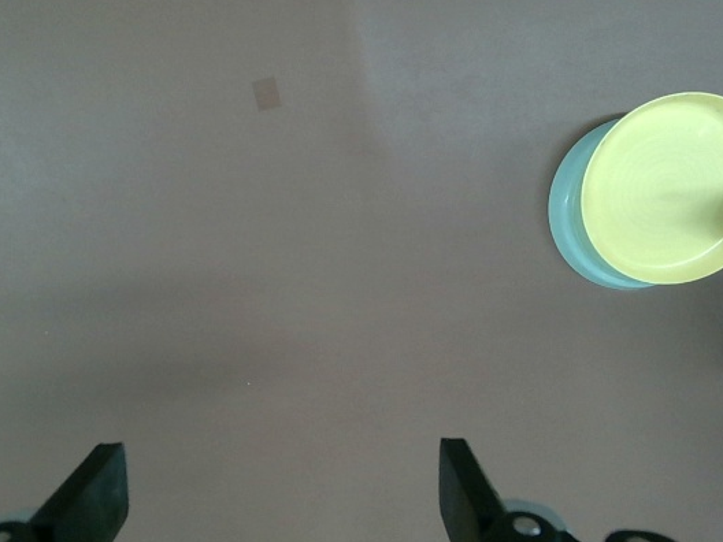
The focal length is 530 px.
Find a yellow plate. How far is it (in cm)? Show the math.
Pixel: (668, 175)
Endpoints: (667, 96), (667, 282)
Span in pixels = 282 - 96 = 186 px
Real span: about 18.1 cm
Distance from the camera = focal length * real span / span in pixels = 530 * 18.1 / 186 = 51.6 cm
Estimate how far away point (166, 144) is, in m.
0.540
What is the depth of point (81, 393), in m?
0.576
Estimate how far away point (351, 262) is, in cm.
55.8
